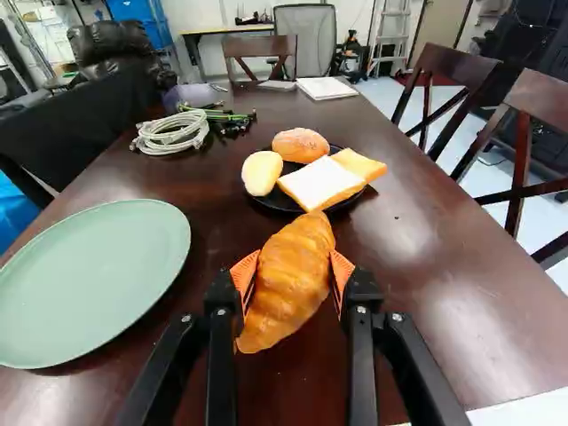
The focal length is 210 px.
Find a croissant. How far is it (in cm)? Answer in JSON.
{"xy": [290, 286], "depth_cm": 15.2}
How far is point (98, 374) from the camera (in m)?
0.204
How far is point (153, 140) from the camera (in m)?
0.524
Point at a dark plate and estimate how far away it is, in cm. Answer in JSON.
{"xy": [277, 200], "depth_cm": 37.4}
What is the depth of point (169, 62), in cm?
288.7
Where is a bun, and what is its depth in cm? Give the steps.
Location: (298, 145)
Endpoints: (273, 140), (328, 150)
Size in the image = √((328 - 273)² + (150 - 140)²) = 56 px
Actual size ≈ 12.0 cm
Depth = focal length × actual size / size in the image = 210 × 12.0 / 56 = 45.0 cm
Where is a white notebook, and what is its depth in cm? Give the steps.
Location: (320, 88)
Endpoints: (301, 88), (352, 88)
Size in the image = 352 - 301 = 51 px
Actual size ≈ 20.7 cm
Depth = focal length × actual size / size in the image = 210 × 20.7 / 51 = 85.2 cm
